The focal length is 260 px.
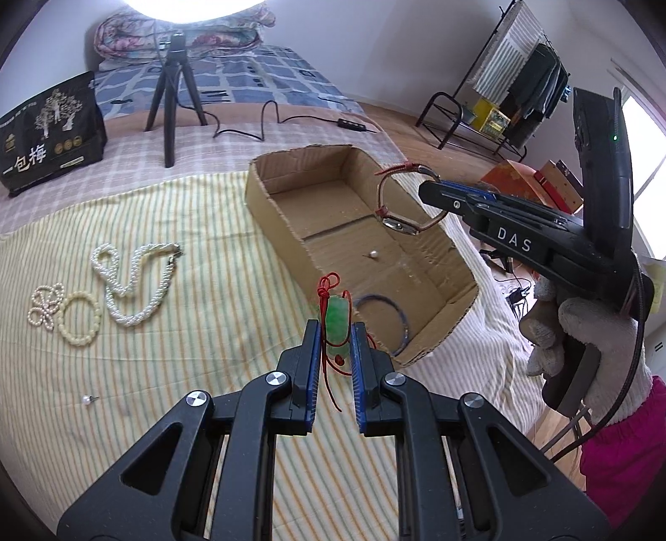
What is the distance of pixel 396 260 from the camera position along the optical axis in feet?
1.060

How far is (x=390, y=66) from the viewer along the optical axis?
139.1 centimetres

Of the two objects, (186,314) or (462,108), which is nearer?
(186,314)

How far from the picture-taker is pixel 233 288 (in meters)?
0.235

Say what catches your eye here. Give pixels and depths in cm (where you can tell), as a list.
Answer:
- cardboard box (266, 196): 22.7 cm
- watch (398, 223): 19.6 cm
- pearl earring (374, 254): 30.8 cm
- pearl stud (86, 400)
- pearl necklace (136, 284)
- bead bracelet (79, 320)

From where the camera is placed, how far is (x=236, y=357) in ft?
0.666

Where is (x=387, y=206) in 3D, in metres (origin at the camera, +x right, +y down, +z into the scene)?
(0.073, -0.086, 0.336)

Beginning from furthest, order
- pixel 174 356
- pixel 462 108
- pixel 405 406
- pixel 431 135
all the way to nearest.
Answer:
pixel 431 135, pixel 462 108, pixel 174 356, pixel 405 406

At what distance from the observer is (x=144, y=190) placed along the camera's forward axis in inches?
9.91

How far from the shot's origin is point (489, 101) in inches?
57.24

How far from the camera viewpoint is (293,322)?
0.238 metres

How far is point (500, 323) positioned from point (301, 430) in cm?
39.3

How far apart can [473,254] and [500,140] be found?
2.232 m

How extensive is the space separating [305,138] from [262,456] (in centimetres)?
48.0

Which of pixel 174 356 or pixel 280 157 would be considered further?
pixel 280 157

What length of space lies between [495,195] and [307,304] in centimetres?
19.5

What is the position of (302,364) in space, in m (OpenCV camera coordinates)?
(-0.010, 0.032, 0.082)

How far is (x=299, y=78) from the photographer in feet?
2.365
